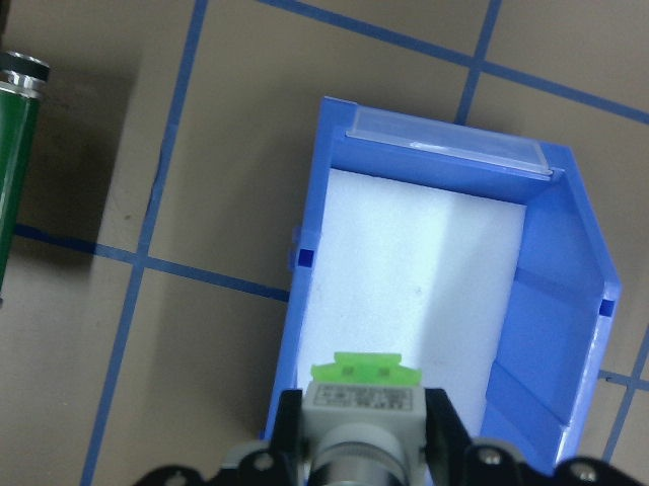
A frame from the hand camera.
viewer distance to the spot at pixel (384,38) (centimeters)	39.5
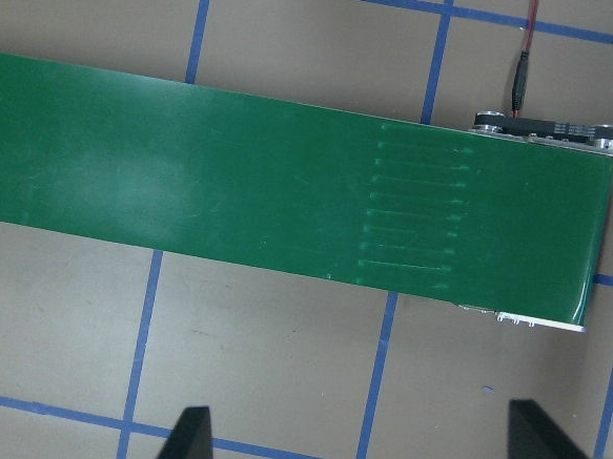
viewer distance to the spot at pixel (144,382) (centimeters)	50.8
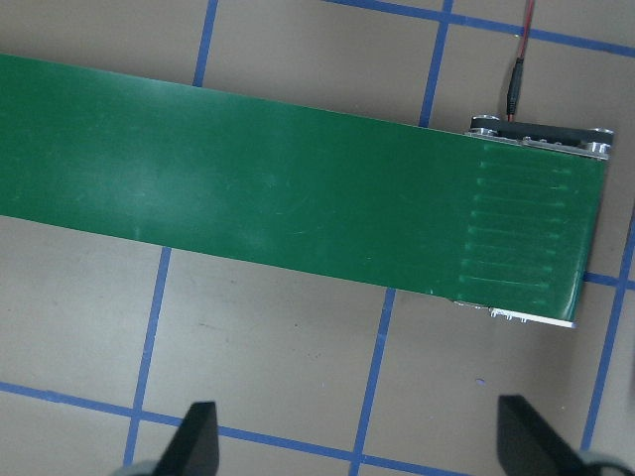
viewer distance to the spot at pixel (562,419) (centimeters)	49.4
